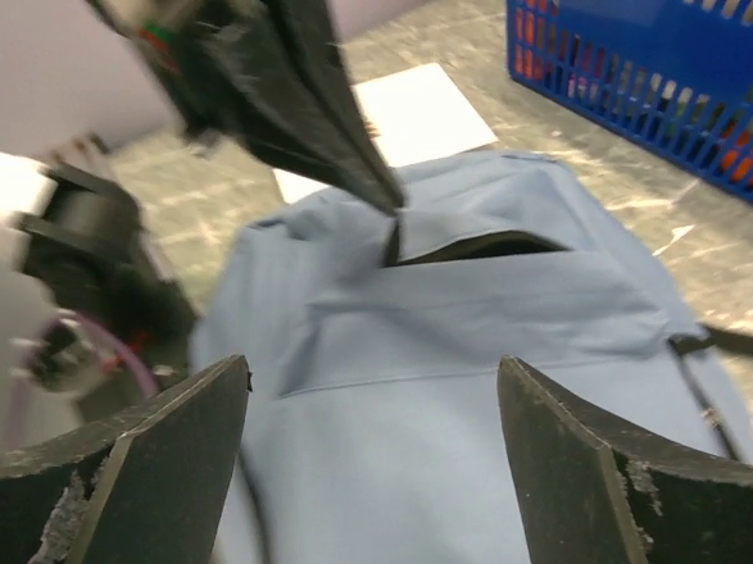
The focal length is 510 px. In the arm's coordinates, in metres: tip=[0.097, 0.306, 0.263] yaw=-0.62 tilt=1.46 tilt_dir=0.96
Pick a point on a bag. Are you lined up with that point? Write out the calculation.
Bag: pixel (371, 505)
Spot straight below the gripper: (408, 487)
Error right in the picture ≈ -0.019 m
Error up in the picture ≈ -0.010 m
Picture right, in the arm's axes = (cos(yaw), sin(yaw)) = (cos(-0.62), sin(-0.62)) = (0.814, -0.581)
Picture up, in the arm's axes = (-sin(yaw), cos(yaw)) = (0.581, 0.814)
Move = error right · picture right + error up · picture up = -0.019 · (0.814, -0.581) + (-0.010) · (0.581, 0.814) = (-0.021, 0.003) m
Goal = tip + move = (0.097, 0.306) + (-0.021, 0.003) = (0.076, 0.309) m
Length of the move = √((-0.021)² + 0.003²) = 0.021 m
Lined up (within 0.02 m)? 0.021 ≥ 0.02, so no
